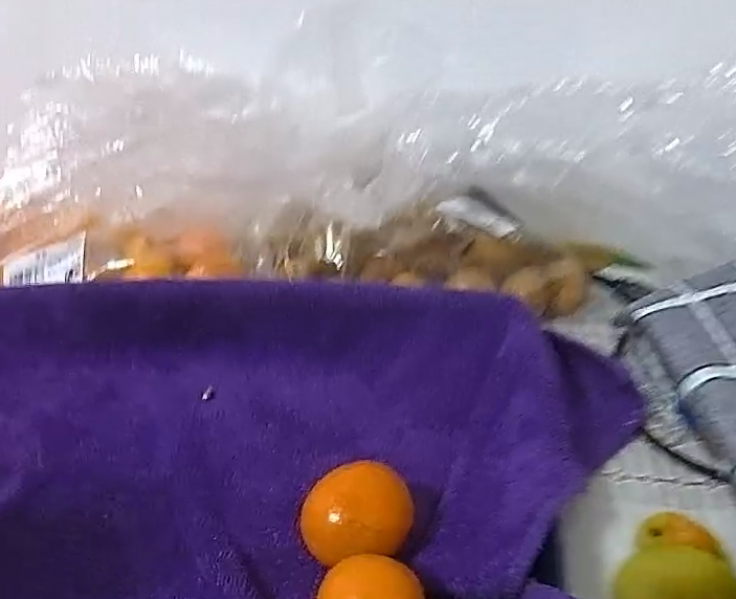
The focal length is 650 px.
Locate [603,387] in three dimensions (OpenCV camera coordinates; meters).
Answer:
(0.095, 0.033, 0.247)

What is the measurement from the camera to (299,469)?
222 millimetres

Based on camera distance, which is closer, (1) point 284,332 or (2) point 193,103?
(1) point 284,332

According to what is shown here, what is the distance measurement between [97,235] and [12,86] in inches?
6.09

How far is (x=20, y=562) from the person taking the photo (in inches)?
7.30

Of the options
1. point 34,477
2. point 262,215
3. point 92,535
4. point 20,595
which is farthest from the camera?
point 262,215

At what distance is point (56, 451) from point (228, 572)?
97mm

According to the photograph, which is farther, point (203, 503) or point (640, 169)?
point (640, 169)

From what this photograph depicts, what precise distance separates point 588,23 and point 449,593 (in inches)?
12.22

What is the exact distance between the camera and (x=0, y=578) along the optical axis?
18.0 cm

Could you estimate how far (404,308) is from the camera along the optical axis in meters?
0.259

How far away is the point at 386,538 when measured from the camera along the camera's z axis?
0.174 meters

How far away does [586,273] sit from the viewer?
32.6cm

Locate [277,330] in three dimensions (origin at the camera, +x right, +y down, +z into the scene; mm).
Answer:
(-37, 12, 267)

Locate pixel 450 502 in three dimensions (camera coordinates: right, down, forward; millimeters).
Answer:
(27, 66, 202)

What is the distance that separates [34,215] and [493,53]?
26.4cm

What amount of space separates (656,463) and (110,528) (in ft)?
0.681

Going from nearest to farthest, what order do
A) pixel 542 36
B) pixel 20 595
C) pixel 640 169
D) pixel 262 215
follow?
pixel 20 595 → pixel 640 169 → pixel 262 215 → pixel 542 36

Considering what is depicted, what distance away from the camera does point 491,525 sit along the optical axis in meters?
0.181

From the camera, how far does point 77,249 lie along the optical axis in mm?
315

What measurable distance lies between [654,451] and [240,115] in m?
0.247

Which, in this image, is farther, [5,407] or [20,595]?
[5,407]

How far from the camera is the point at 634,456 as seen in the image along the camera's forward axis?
9.20 inches
